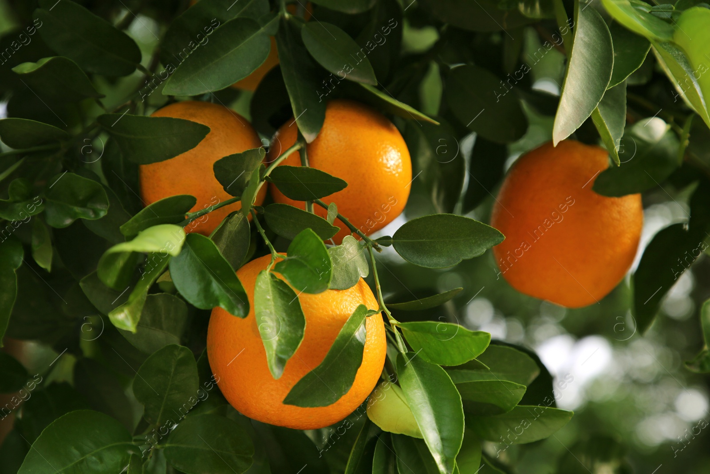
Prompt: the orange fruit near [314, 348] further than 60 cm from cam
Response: no

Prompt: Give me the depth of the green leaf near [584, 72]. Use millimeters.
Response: about 339 mm

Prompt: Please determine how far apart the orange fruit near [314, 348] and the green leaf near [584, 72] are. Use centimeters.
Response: about 16.3 cm

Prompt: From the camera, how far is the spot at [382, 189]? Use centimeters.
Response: about 40.6 cm

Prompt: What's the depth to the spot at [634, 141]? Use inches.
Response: about 18.5 in

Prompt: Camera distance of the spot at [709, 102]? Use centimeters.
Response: about 35.1 cm

